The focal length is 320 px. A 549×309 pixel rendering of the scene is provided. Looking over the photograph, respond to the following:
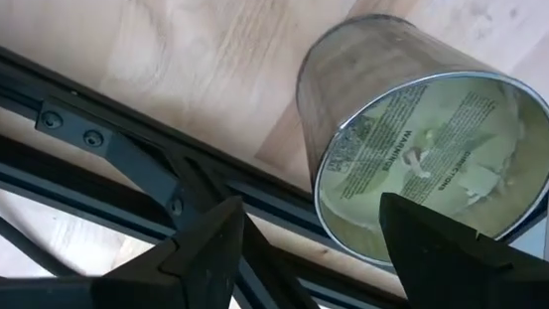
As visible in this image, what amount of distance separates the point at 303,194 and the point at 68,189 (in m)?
0.140

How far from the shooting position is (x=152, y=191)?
0.517ft

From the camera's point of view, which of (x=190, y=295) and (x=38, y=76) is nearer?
(x=190, y=295)

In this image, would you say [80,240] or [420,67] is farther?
[80,240]

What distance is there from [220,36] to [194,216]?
9.4 centimetres

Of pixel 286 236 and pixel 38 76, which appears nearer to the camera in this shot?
pixel 38 76

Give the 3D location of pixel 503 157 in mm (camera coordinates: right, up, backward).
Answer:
(82, -1, -113)

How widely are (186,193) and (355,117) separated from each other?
92 mm

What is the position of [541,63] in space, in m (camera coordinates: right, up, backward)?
(0.150, 0.051, -0.175)

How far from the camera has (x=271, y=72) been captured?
0.180 m

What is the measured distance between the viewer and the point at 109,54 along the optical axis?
17.4 centimetres

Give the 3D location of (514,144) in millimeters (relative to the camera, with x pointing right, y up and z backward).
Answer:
(83, 3, -109)

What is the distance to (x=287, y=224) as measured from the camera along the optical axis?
0.207m

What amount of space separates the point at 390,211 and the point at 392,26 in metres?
0.095

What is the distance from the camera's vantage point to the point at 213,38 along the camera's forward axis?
170 millimetres

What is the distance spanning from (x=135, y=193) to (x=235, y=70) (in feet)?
0.328

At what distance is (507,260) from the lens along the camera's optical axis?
0.061m

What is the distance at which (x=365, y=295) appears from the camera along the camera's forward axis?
0.267m

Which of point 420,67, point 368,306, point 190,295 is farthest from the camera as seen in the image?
point 368,306

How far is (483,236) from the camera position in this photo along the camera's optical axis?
71mm

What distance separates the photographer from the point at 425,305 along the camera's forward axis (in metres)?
0.080

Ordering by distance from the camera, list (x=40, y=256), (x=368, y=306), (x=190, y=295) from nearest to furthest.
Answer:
(x=190, y=295)
(x=40, y=256)
(x=368, y=306)

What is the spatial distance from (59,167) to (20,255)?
0.103 metres
